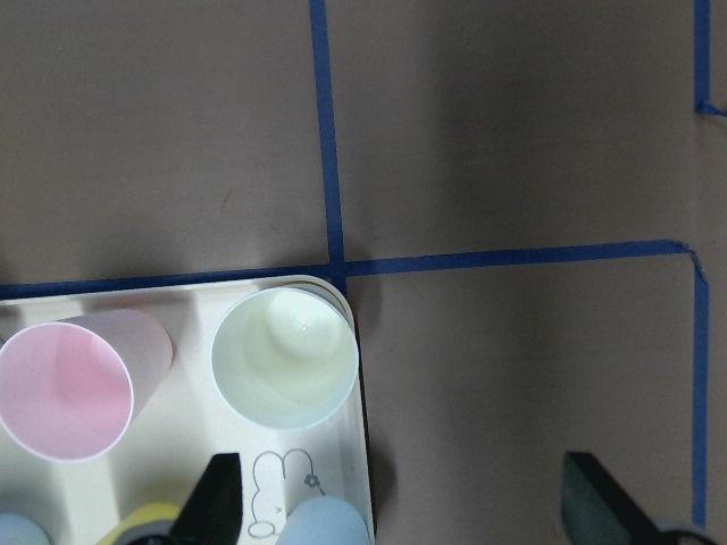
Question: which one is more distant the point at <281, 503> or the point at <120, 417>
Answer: Probably the point at <281, 503>.

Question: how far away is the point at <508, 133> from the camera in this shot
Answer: 33.8 cm or so.

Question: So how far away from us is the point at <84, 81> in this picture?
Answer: About 33.7 cm from the camera.

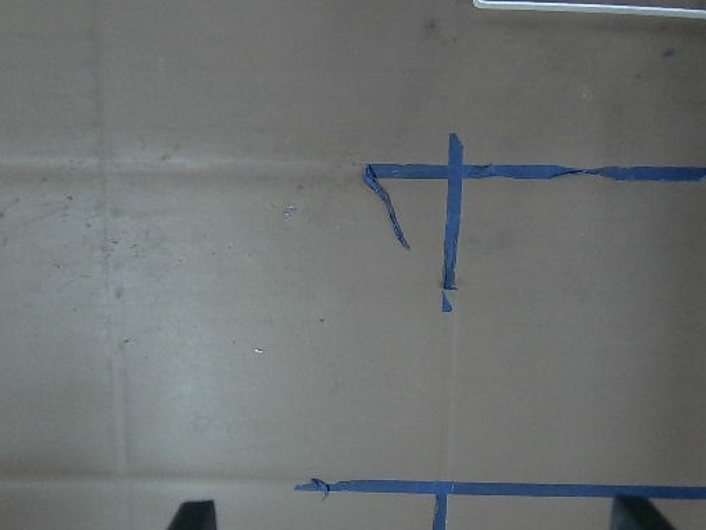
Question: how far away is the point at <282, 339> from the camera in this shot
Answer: 48.1 cm or so.

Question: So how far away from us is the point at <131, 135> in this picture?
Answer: About 46.4 cm from the camera.

